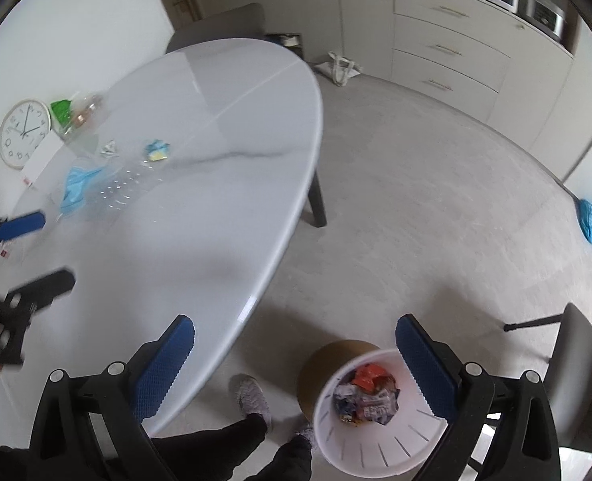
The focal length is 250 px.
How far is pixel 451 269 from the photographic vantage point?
90.4 centimetres

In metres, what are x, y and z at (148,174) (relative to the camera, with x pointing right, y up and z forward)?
(-0.217, 0.099, 0.307)

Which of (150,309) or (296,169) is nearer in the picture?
(150,309)

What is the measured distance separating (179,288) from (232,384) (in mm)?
803

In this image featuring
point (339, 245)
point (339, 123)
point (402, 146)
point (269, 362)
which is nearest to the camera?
point (269, 362)

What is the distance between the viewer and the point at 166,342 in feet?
0.288

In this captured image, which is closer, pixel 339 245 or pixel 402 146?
pixel 339 245

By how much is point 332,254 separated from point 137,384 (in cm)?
97.1

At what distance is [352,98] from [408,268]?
1229 mm

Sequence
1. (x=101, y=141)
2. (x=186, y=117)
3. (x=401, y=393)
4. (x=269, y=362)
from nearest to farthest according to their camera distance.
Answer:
1. (x=186, y=117)
2. (x=101, y=141)
3. (x=401, y=393)
4. (x=269, y=362)

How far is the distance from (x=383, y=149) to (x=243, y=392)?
4.377 feet

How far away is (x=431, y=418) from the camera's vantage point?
32.6 centimetres

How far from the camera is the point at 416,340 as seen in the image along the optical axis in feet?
0.290

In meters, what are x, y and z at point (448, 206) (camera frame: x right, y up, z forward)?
(0.747, 0.170, 1.031)

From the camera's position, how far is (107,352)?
0.648ft

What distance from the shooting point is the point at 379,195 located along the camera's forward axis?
1105 mm

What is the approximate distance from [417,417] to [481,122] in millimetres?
1892

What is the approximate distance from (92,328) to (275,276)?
0.808 meters

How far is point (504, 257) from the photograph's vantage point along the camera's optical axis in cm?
87.8

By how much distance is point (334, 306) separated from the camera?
3.004 feet

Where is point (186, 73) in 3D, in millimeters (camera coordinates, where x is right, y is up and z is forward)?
(-275, 426, 475)

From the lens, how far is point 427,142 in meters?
1.223

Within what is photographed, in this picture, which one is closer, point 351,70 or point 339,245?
point 339,245
